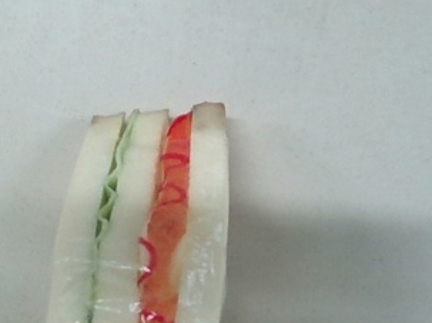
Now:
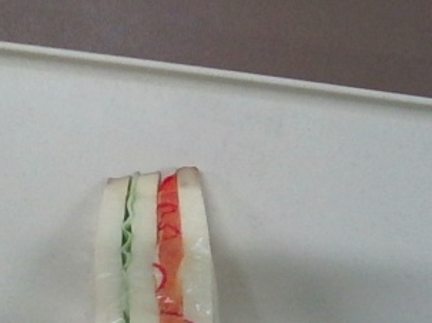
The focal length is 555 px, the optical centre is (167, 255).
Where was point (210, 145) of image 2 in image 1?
[227, 50]
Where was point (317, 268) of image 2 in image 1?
[373, 215]
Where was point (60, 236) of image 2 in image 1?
[29, 182]
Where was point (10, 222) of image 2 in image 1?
out of view
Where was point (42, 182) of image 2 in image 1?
[1, 109]
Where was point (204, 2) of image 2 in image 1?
out of view
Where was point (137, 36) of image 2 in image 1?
out of view
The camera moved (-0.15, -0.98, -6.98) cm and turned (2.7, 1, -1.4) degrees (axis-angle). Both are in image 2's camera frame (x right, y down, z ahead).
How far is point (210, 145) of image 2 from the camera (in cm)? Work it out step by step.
Same point in image 1: (227, 50)
Lens distortion: small
With the camera's turn undone = (227, 50) rotated by (-2.7, -1, 1.4) degrees = (221, 81)
Shift in y = 81 − 145 = -64 px
Pixels from centre = 81 − 255 = -174 px
Depth = (focal length × move down − pixels from centre × move ahead) ÷ shift = (555 × (-0.98) − (-174) × (-6.98)) ÷ (-64) = (-543.9 − 1214.52) ÷ (-64) = -1758.42 ÷ (-64) = 27.5 cm
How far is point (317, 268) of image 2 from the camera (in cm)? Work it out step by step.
Same point in image 1: (373, 215)
Lens distortion: small
With the camera's turn undone = (373, 215) rotated by (-2.7, -1, 1.4) degrees = (362, 246)
Shift in x = 362 − 317 = 45 px
Pixels from centre = 362 − 167 = 195 px
Depth = (focal length × move right − pixels from centre × move ahead) ÷ shift = (555 × (-0.15) − 195 × (-6.98)) ÷ 45 = (-83.25 − (-1361.1)) ÷ 45 = 1277.85 ÷ 45 = 28.4 cm
